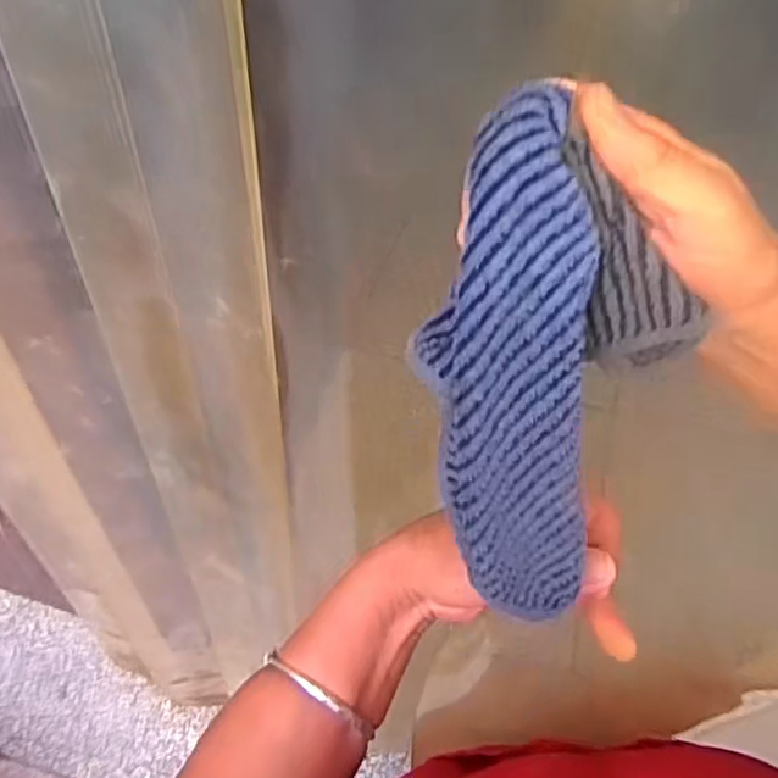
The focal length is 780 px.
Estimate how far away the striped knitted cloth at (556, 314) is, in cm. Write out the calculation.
Opposite edges: (567, 81), (526, 618)
Real size ≈ 20.6 cm
Size in the image = √((567 - 526)² + (618 - 81)²) = 539 px
Distance from the camera = focal length × real size / size in the image = 780 × 20.6 / 539 = 29.8 cm
